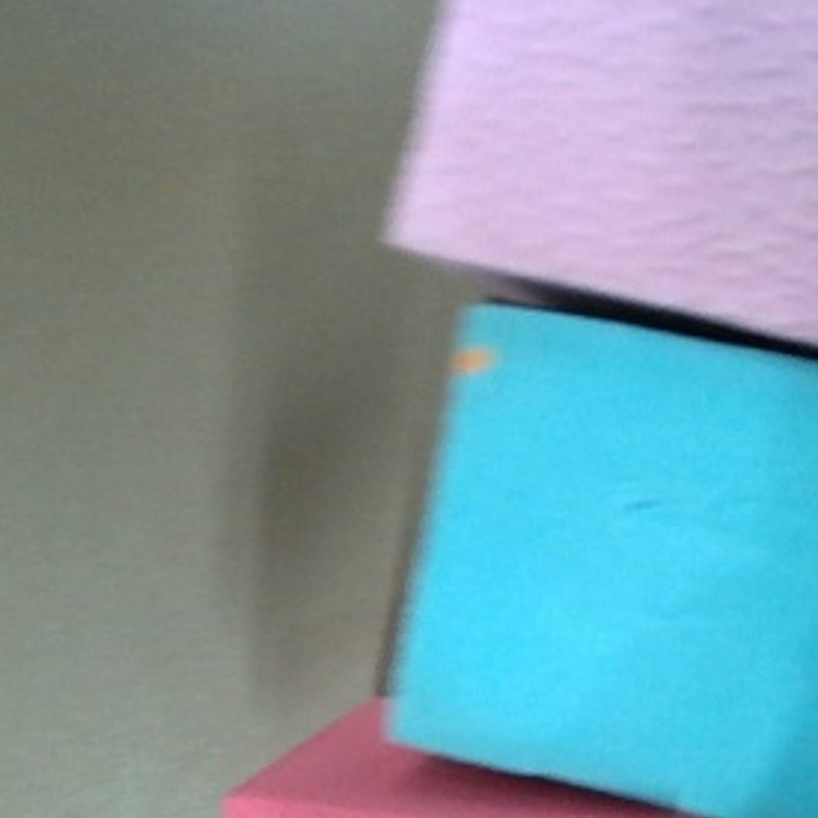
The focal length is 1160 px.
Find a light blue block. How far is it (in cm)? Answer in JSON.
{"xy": [688, 539], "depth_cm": 14.1}
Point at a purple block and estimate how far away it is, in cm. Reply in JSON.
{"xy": [709, 78], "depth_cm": 12.9}
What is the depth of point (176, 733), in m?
0.215
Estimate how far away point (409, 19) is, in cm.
19.0
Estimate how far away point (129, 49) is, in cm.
19.5
